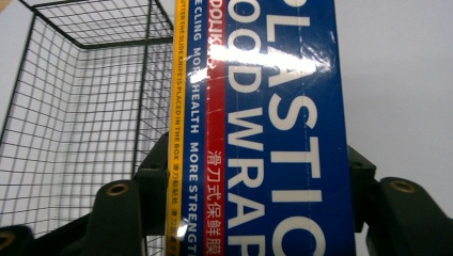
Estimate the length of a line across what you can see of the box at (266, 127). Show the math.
True span ~ 4.6 cm
Edge pixels: (170, 127), (344, 127)
Span in the image = 344 - 170 = 174 px
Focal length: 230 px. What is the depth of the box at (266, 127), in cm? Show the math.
Distance from the camera = focal length * true span / span in the image = 230 * 4.6 / 174 = 6.1 cm
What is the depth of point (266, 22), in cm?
6.6
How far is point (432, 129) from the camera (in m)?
0.233
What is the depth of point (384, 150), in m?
0.235
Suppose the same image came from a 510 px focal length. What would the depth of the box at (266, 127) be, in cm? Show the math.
Distance from the camera = focal length * true span / span in the image = 510 * 4.6 / 174 = 13.5 cm
